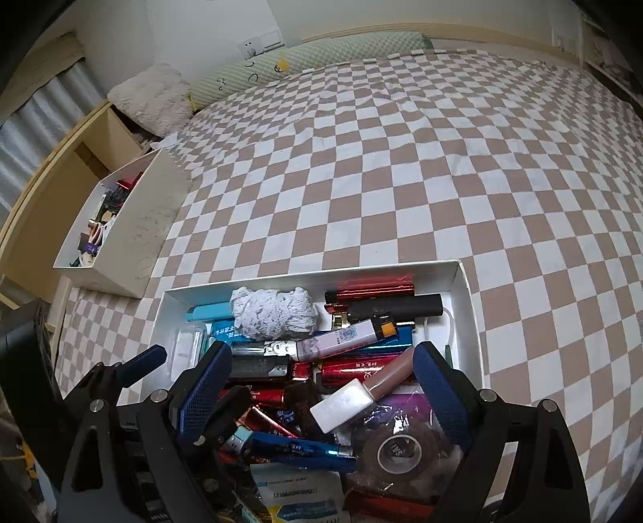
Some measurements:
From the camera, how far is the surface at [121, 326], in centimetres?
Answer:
31.5 centimetres
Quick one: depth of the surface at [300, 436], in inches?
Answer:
6.2 inches
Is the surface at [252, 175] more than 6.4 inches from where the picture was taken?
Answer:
yep
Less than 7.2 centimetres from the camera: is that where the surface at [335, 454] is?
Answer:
nope
